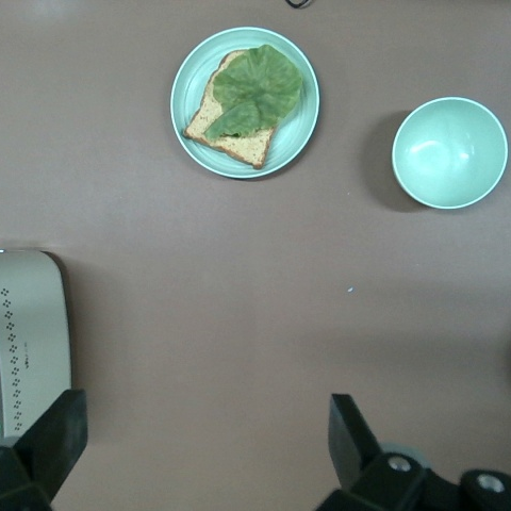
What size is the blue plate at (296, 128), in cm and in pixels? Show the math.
Actual size ≈ 20.0 cm
Edge pixels: (244, 27), (244, 178)
Size in pixels = 178 - 27 = 151 px
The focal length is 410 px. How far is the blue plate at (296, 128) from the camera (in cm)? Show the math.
Distance from the camera = focal length * actual size / size in pixels = 410 * 20.0 / 151 = 54.3 cm
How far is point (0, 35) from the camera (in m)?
0.598
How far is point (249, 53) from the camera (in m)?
0.539
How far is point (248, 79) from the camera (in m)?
0.537
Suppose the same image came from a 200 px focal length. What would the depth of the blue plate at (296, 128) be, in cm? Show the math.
Distance from the camera = focal length * actual size / size in pixels = 200 * 20.0 / 151 = 26.5 cm
